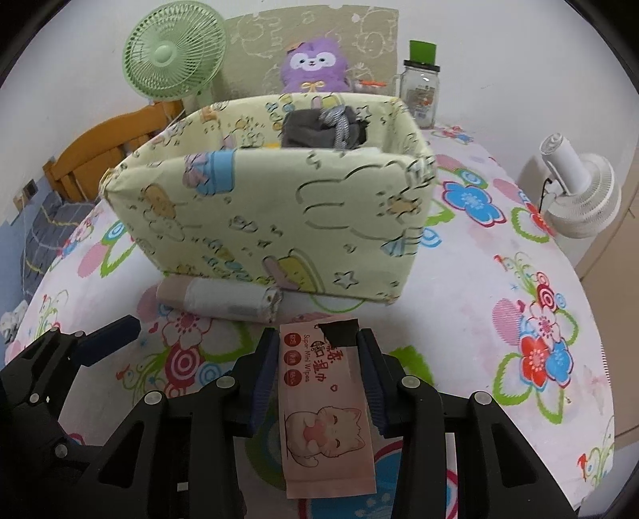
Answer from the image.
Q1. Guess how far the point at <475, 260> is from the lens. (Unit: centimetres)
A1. The point at <475, 260> sits about 17.2 cm away.

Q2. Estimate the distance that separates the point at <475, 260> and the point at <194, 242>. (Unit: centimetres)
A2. Roughly 20.7 cm.

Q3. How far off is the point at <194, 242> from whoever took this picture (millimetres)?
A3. It's roughly 133 mm from the lens.

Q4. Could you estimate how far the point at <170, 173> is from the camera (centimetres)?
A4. Maybe 9.4 cm.

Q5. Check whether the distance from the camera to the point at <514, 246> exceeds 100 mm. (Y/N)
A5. Y

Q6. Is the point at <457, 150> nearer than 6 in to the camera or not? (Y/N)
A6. N

